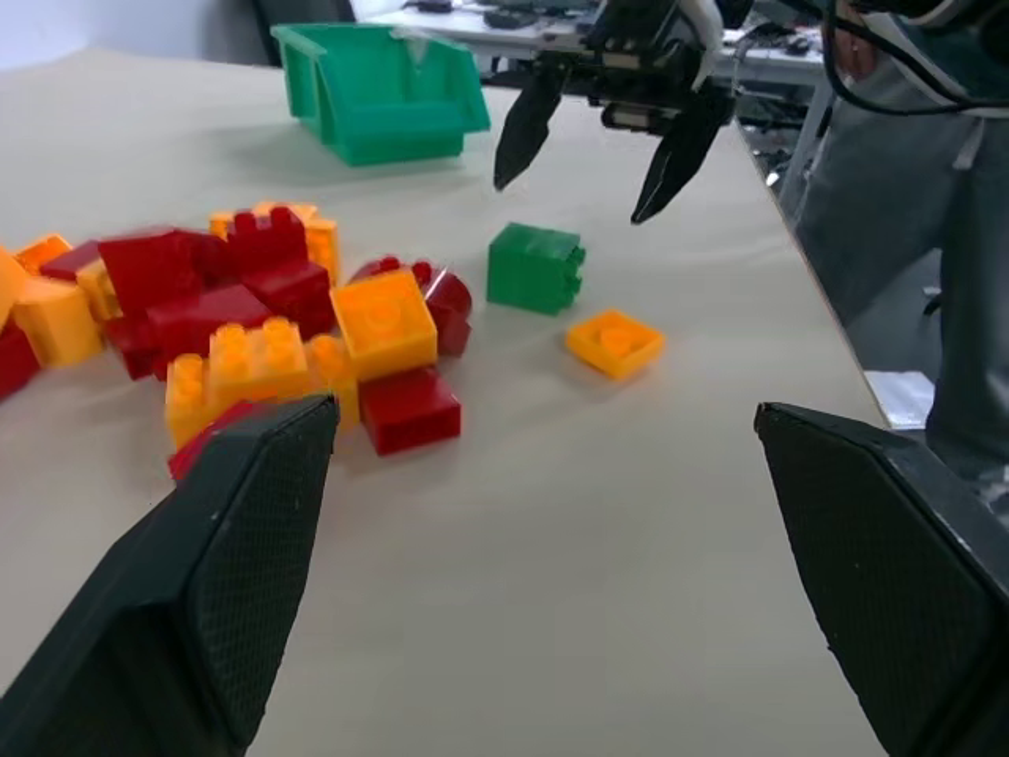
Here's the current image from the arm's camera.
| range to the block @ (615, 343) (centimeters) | 26.4 |
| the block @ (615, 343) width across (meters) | 0.036 |
